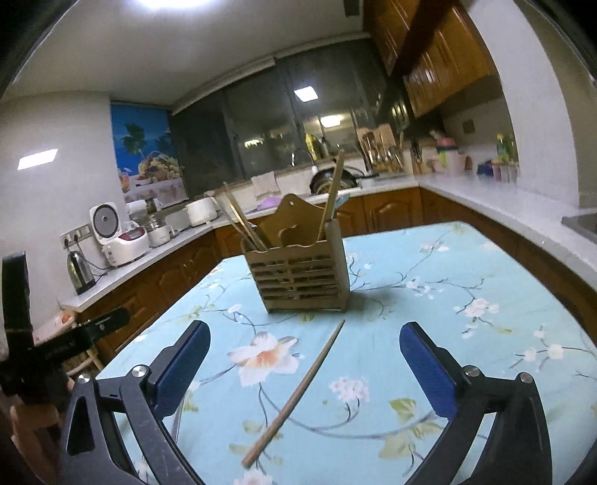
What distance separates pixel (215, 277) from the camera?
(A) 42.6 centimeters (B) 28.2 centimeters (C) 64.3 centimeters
(C) 64.3 centimeters
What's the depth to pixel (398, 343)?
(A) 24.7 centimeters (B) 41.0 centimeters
(A) 24.7 centimeters
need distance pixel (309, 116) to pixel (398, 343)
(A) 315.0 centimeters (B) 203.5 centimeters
(B) 203.5 centimeters
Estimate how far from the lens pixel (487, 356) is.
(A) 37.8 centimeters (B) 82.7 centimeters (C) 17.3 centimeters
(C) 17.3 centimeters
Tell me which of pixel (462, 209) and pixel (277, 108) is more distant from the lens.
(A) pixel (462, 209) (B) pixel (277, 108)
(B) pixel (277, 108)
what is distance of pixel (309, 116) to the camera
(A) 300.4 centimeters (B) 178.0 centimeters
(B) 178.0 centimeters
